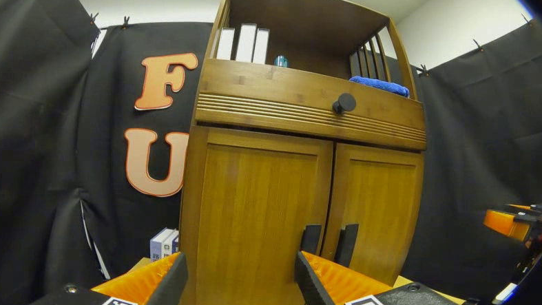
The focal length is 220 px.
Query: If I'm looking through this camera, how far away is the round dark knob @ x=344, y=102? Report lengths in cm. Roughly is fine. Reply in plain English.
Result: In this image, the depth of the round dark knob @ x=344, y=102 is roughly 41 centimeters.
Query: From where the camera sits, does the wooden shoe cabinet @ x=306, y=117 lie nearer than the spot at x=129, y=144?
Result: Yes
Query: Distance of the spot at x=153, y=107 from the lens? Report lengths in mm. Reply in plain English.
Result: From the viewpoint of this photo, the spot at x=153, y=107 is 870 millimeters away.
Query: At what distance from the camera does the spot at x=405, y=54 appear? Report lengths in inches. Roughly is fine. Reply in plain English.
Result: The camera is separated from the spot at x=405, y=54 by 21 inches.
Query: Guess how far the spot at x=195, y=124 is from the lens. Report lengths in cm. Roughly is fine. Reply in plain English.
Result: The spot at x=195, y=124 appears at a camera distance of 39 centimeters.
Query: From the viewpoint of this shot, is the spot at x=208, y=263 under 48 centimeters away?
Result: Yes
